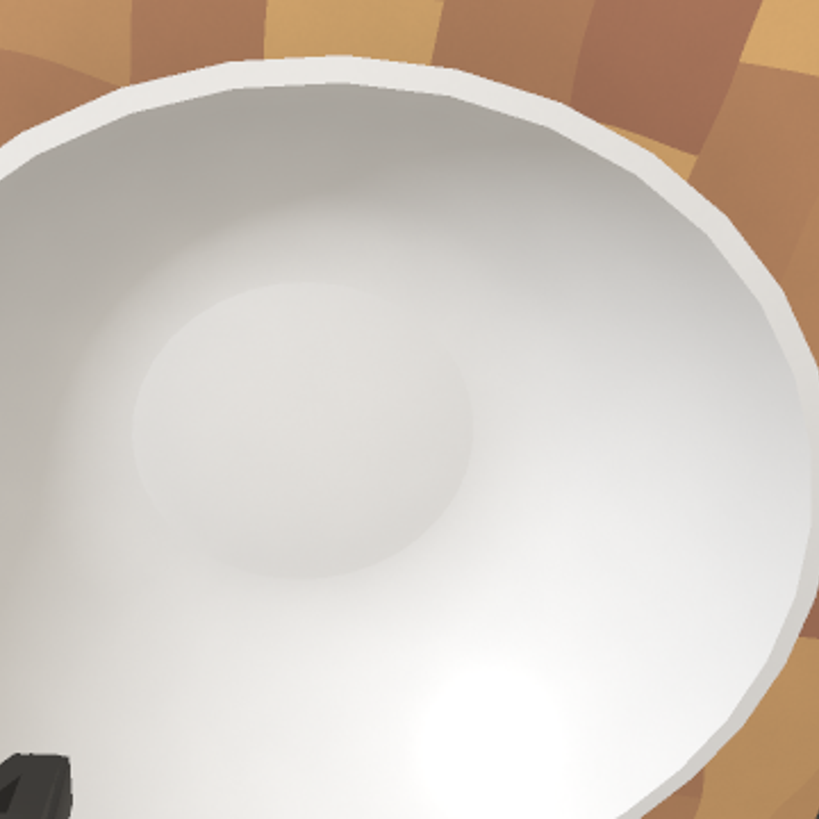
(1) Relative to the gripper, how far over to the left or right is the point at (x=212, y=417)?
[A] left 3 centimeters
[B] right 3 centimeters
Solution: [A]
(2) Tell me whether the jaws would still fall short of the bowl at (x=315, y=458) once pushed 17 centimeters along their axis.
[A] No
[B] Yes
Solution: [A]
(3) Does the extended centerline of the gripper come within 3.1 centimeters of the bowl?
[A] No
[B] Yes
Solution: [B]
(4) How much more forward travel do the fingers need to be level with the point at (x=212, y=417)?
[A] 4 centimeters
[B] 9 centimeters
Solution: [B]
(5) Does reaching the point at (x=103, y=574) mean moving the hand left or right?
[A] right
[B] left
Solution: [B]
